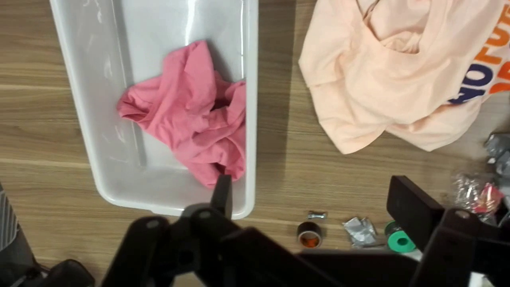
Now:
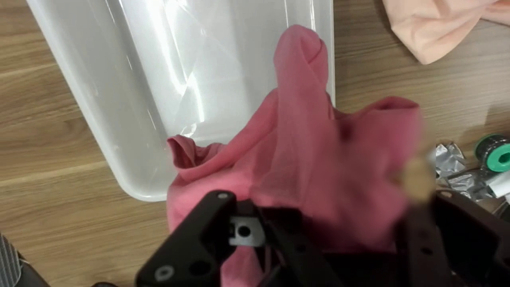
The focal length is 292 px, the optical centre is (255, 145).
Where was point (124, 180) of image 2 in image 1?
[100, 183]
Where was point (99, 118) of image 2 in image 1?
[92, 138]
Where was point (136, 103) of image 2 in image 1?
[127, 130]
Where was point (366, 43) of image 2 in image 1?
[301, 127]
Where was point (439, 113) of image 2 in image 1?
[355, 192]
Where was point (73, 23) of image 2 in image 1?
[91, 74]
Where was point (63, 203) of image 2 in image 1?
[59, 187]
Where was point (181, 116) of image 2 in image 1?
[159, 145]
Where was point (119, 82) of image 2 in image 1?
[116, 114]
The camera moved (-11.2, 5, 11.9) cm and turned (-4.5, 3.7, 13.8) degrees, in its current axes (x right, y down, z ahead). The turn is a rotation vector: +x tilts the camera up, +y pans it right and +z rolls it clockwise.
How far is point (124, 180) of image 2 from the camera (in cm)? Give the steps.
Match in image 1: (100, 183)
Lens distortion: small
With the camera's turn undone = (100, 183) rotated by (4.5, -3.7, -13.8) degrees = (89, 200)
Disparity in x = 89 − 124 = -35 px
Pixels from centre = 89 − 255 = -166 px
Depth = (focal length × move right − pixels from centre × move ahead) / disparity = (292 × (-11.2) − (-166) × 11.9) / (-35) = (-3270.4 − (-1975.4)) / (-35) = -1295 / (-35) = 37.0 cm
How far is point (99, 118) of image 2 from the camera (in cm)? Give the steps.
Match in image 1: (92, 138)
Lens distortion: small
With the camera's turn undone = (92, 138) rotated by (4.5, -3.7, -13.8) degrees = (67, 158)
Disparity in y = 158 − 118 = 40 px
Pixels from centre = 158 − 145 = 13 px
Depth = (focal length × move down − pixels from centre × move ahead) / disparity = (292 × 5 − 13 × 11.9) / 40 = (1460 − 154.7) / 40 = 1305.3 / 40 = 32.6 cm
